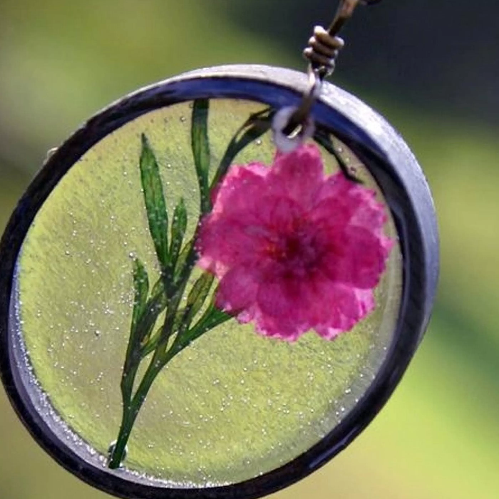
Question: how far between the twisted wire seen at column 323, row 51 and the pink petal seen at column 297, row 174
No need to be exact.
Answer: 1 cm

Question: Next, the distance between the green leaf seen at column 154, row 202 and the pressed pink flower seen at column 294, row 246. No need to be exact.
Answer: 1 cm

